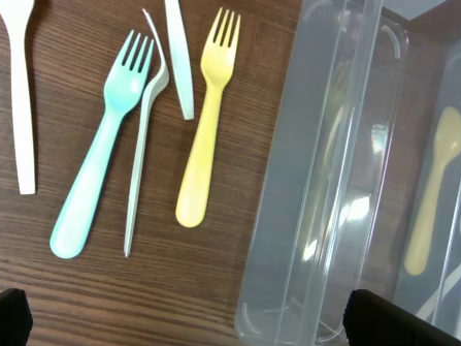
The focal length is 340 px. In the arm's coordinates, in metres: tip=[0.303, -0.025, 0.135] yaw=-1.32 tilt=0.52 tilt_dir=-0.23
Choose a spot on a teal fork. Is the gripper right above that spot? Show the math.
Teal fork: at (126, 77)
Spot straight below the gripper: (134, 234)
Gap right in the picture ≈ -0.007 m
Gap up in the picture ≈ 0.108 m
Picture right, in the arm's axes = (cos(yaw), sin(yaw)) = (cos(-1.32), sin(-1.32)) = (0.248, -0.969)
Picture up, in the arm's axes = (-sin(yaw), cos(yaw)) = (0.969, 0.248)
Move = gap right × picture right + gap up × picture up = -0.007 × (0.248, -0.969) + 0.108 × (0.969, 0.248) = (0.103, 0.034) m
Goal = tip + move = (0.303, -0.025) + (0.103, 0.034) = (0.406, 0.009) m
Distance to move = √(0.103² + 0.034²) = 0.108 m
Lined up (within 0.02 m)? 0.108 ≥ 0.02, so no
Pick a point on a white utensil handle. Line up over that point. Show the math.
White utensil handle: at (21, 103)
Spot straight below the gripper: (134, 234)
Gap right in the picture ≈ -0.074 m
Gap up in the picture ≈ 0.086 m
Picture right, in the arm's axes = (cos(yaw), sin(yaw)) = (cos(-1.32), sin(-1.32)) = (0.248, -0.969)
Picture up, in the arm's axes = (-sin(yaw), cos(yaw)) = (0.969, 0.248)
Move = gap right × picture right + gap up × picture up = -0.074 × (0.248, -0.969) + 0.086 × (0.969, 0.248) = (0.065, 0.093) m
Goal = tip + move = (0.303, -0.025) + (0.065, 0.093) = (0.368, 0.068) m
Distance to move = √(0.065² + 0.093²) = 0.113 m
Lined up to begin with (within 0.02 m)? 0.113 ≥ 0.02, so no
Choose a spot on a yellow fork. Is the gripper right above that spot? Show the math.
Yellow fork: at (218, 60)
Spot straight below the gripper: (134, 234)
Gap right in the picture ≈ 0.060 m
Gap up in the picture ≈ 0.128 m
Picture right, in the arm's axes = (cos(yaw), sin(yaw)) = (cos(-1.32), sin(-1.32)) = (0.248, -0.969)
Picture up, in the arm's axes = (-sin(yaw), cos(yaw)) = (0.969, 0.248)
Move = gap right × picture right + gap up × picture up = 0.060 × (0.248, -0.969) + 0.128 × (0.969, 0.248) = (0.139, -0.026) m
Goal = tip + move = (0.303, -0.025) + (0.139, -0.026) = (0.442, -0.051) m
Distance to move = √(0.139² + (-0.026)²) = 0.141 m
Lined up (within 0.02 m)? 0.141 ≥ 0.02, so no
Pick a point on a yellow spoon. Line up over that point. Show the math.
Yellow spoon: at (452, 129)
Spot straight below the gripper: (134, 234)
Gap right in the picture ≈ 0.291 m
Gap up in the picture ≈ 0.090 m
Picture right, in the arm's axes = (cos(yaw), sin(yaw)) = (cos(-1.32), sin(-1.32)) = (0.248, -0.969)
Picture up, in the arm's axes = (-sin(yaw), cos(yaw)) = (0.969, 0.248)
Move = gap right × picture right + gap up × picture up = 0.291 × (0.248, -0.969) + 0.090 × (0.969, 0.248) = (0.159, -0.260) m
Goal = tip + move = (0.303, -0.025) + (0.159, -0.260) = (0.462, -0.285) m
Distance to move = √(0.159² + (-0.260)²) = 0.305 m
Lined up to begin with (within 0.02 m)? 0.305 ≥ 0.02, so no
